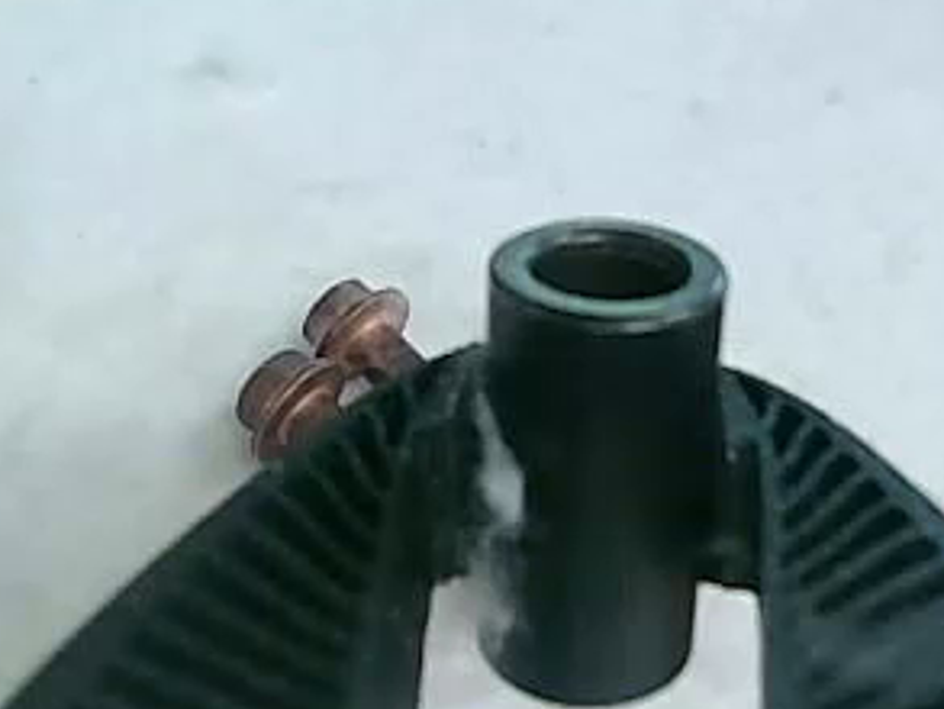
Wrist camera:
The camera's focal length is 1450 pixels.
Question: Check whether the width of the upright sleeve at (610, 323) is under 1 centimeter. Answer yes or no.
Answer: no

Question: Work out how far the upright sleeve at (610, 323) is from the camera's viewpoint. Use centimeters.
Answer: around 11.8 centimeters

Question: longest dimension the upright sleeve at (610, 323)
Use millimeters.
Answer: around 43 millimeters

